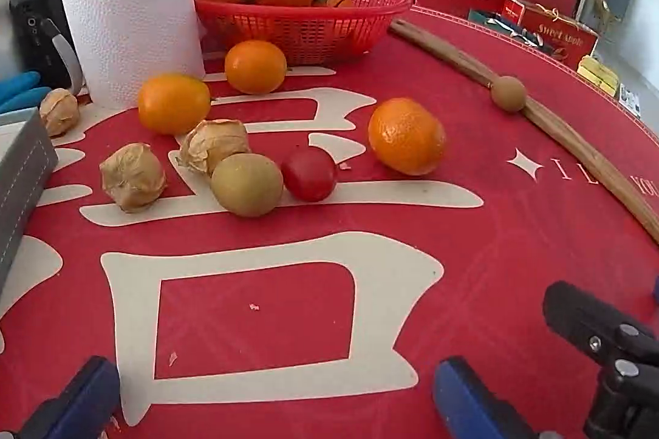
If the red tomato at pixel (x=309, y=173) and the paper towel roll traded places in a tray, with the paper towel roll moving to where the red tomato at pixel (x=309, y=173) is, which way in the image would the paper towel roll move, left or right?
right
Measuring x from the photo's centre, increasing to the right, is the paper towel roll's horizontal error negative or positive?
negative
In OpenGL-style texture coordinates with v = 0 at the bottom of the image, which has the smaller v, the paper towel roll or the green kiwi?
the green kiwi
